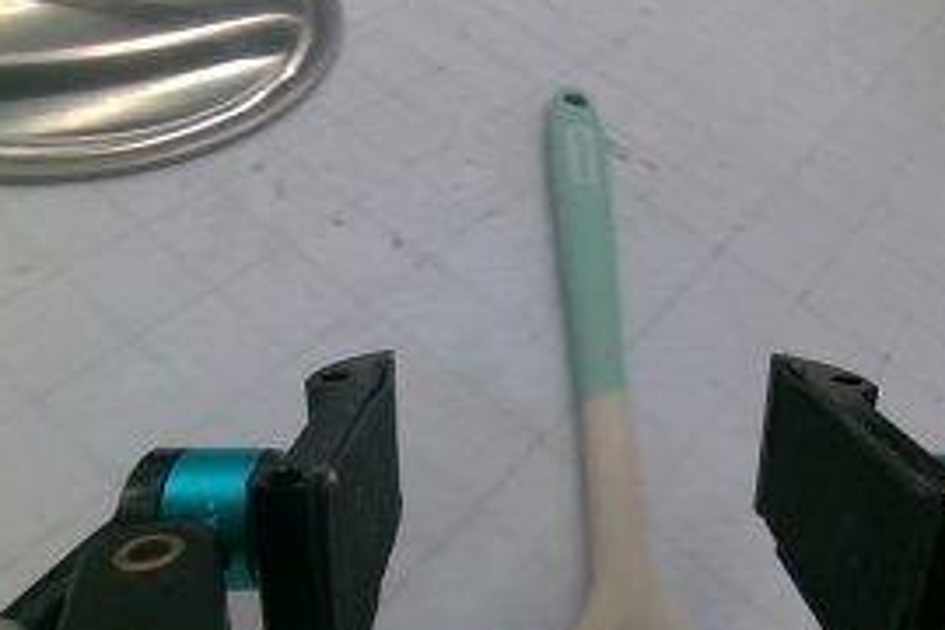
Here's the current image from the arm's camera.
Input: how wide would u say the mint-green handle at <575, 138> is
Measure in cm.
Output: about 1.4 cm
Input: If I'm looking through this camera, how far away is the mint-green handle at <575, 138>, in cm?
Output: about 20.1 cm
